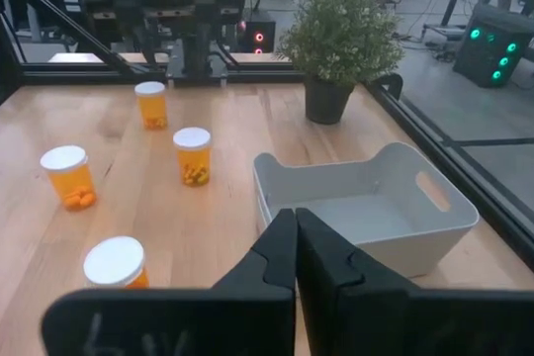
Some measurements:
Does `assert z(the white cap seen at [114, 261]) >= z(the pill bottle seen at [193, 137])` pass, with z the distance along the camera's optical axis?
no
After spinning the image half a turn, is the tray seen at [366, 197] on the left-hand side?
yes
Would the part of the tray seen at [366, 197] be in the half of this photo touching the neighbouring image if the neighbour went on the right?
yes
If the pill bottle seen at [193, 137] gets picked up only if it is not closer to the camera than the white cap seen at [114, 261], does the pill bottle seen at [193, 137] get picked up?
yes
